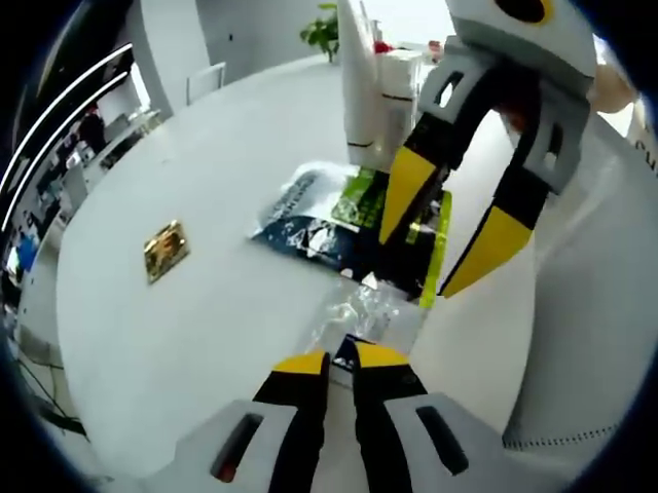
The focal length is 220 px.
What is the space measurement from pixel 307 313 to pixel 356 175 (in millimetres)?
140

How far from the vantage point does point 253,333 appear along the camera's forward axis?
0.433ft

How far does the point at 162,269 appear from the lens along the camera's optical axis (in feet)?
0.553

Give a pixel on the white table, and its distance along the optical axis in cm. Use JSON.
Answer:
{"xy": [185, 339], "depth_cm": 12.9}

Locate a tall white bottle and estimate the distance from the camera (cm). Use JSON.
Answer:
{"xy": [357, 93], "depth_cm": 14.6}

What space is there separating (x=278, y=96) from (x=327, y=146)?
1.139 ft

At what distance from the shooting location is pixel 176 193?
0.241m

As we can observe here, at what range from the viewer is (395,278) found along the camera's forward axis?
0.145 meters

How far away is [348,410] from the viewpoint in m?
0.100

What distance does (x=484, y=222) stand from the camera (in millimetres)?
73

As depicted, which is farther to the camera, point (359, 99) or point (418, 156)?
point (359, 99)

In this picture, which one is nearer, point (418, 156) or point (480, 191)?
point (418, 156)

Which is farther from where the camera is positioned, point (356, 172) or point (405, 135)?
point (356, 172)

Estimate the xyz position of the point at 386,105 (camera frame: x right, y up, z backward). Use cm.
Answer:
(4.5, 12.1, -15.5)

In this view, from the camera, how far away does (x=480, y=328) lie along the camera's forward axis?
117 mm

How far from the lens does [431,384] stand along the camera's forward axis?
10.3cm

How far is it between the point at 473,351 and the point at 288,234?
0.536 feet

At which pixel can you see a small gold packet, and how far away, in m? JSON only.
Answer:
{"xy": [165, 250], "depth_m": 0.183}

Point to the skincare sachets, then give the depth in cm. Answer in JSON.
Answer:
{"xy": [339, 221], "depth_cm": 17.5}

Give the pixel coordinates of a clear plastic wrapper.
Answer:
(362,306)

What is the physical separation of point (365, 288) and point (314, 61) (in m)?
1.324

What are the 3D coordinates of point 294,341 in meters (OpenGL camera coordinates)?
(-0.025, -0.061, -0.128)
